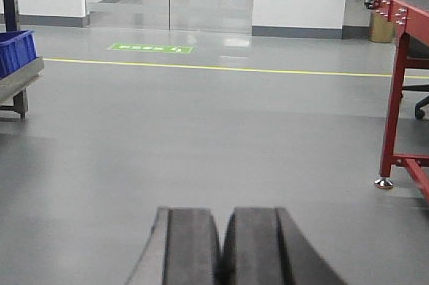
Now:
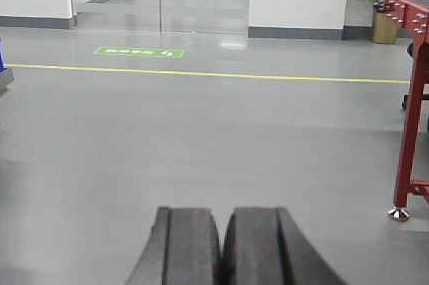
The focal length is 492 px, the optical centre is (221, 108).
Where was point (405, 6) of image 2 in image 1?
[390, 2]
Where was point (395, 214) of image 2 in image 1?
[380, 183]
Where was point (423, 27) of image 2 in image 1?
[403, 20]
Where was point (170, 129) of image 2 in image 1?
[181, 115]
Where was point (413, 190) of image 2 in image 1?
[396, 161]
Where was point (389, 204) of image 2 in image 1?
[375, 174]
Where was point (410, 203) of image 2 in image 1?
[393, 173]
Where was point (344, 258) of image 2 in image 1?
[334, 216]
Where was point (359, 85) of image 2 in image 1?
[354, 79]
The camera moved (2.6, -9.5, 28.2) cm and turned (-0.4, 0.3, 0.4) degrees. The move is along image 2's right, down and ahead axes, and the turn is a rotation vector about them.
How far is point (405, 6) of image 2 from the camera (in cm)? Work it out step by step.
Same point in image 1: (390, 2)
Lens distortion: small
With the camera's turn undone = (390, 2) rotated by (0.4, -0.3, -0.4) degrees = (387, -3)
Shift in x = 387 - 405 = -18 px
Pixels from centre = 387 - 221 = 166 px
Depth = (focal length * move right - pixels from centre * move ahead) / shift = (492 * 2.6 - 166 * 28.2) / (-18) = (1279.2 - 4681.2) / (-18) = -3402 / (-18) = 189.0 cm
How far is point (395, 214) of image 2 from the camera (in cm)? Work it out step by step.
Same point in image 1: (380, 183)
Lens distortion: small
With the camera's turn undone = (380, 183) rotated by (0.4, -0.3, -0.4) degrees = (378, 178)
Shift in y = 178 - 214 = -36 px
Pixels from centre = 178 - 108 = 70 px
Depth = (focal length * move down - pixels from centre * move ahead) / shift = (492 * (-9.5) - 70 * 28.2) / (-36) = (-4674 - 1974) / (-36) = -6648 / (-36) = 184.7 cm
